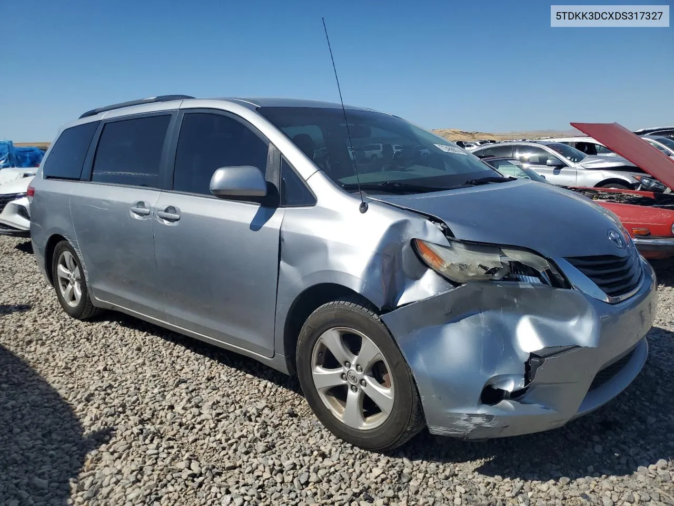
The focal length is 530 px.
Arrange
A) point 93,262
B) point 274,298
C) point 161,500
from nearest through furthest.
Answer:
point 161,500 → point 274,298 → point 93,262

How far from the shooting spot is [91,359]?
408 centimetres

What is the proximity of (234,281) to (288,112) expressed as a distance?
1.13 meters

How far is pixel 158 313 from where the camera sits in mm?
3764

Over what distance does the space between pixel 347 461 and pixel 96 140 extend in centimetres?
338

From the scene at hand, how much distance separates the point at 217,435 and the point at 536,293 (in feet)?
6.06

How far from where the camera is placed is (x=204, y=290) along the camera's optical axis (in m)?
3.31

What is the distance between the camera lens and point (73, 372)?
385cm

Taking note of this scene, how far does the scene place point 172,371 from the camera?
3.79m

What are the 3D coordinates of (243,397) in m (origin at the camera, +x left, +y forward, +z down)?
(0.59, 3.35, 0.91)

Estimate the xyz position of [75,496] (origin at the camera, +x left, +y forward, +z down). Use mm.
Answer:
(1230, 2504, 1144)

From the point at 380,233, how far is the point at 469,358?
68 cm

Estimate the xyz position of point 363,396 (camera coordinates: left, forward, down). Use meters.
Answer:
(-0.13, 2.69, 0.72)

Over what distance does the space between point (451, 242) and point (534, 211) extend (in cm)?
61

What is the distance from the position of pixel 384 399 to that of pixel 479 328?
0.60 metres

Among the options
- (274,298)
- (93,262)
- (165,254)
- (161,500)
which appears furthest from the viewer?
(93,262)

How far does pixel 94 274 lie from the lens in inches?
170

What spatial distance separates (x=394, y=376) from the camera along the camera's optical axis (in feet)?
8.11

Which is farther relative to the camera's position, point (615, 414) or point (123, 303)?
point (123, 303)

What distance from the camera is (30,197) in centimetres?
510

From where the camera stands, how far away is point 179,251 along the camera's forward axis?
341cm

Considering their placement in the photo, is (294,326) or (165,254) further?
(165,254)
